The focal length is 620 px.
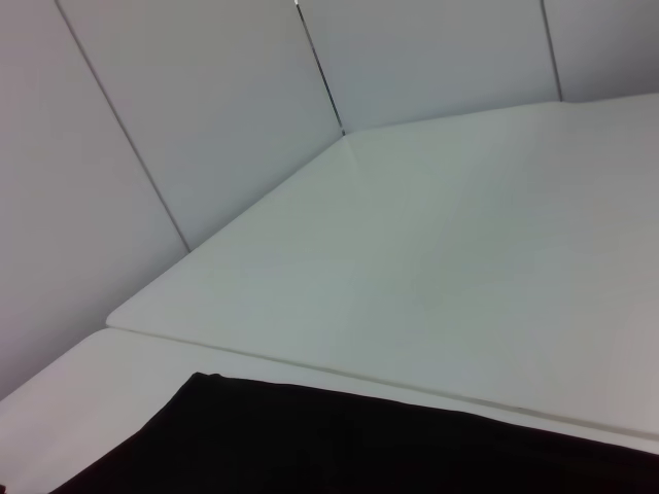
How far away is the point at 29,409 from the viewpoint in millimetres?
692

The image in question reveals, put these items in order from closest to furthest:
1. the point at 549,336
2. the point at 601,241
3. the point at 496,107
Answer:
1. the point at 549,336
2. the point at 601,241
3. the point at 496,107

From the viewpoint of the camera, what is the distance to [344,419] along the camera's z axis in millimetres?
476

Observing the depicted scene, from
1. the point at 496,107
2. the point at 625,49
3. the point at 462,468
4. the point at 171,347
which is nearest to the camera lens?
the point at 462,468

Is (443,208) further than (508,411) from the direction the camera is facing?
Yes

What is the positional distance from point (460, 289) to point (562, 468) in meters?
0.23

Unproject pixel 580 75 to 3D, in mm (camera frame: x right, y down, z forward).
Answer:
(355, -251, 913)

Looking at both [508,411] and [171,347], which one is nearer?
[508,411]

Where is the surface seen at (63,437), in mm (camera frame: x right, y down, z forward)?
(-264, 184, 612)

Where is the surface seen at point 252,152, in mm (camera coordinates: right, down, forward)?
(-140, -163, 1056)

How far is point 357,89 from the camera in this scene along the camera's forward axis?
44.91 inches

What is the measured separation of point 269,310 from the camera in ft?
2.26

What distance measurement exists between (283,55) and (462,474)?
85.9 centimetres

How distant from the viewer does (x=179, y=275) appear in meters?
0.88

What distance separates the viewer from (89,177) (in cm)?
85.2

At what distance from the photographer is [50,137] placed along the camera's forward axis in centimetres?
81.0

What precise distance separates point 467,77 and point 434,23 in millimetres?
101

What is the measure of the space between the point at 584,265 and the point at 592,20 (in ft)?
1.54

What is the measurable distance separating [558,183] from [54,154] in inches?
24.67

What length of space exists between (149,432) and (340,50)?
777 mm

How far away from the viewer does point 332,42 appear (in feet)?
3.64

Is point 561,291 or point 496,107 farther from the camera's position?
point 496,107

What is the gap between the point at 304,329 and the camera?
0.62m
